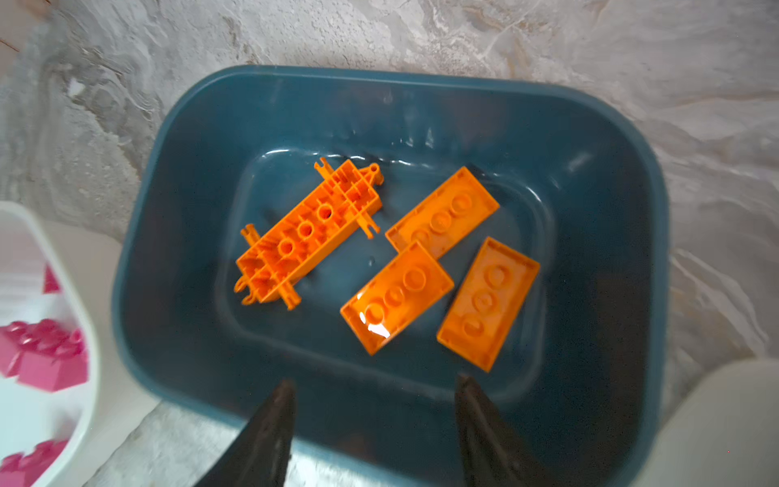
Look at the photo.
Taking horizontal pixel position as a number rising toward the right, does the pink lego at (52,367) score lower than the small orange lego at (412,283)?
A: no
B: yes
B
False or true: from the camera, it is false that the pink lego at (52,367) is right of the longer orange lego at (493,291)?
A: true
B: false
A
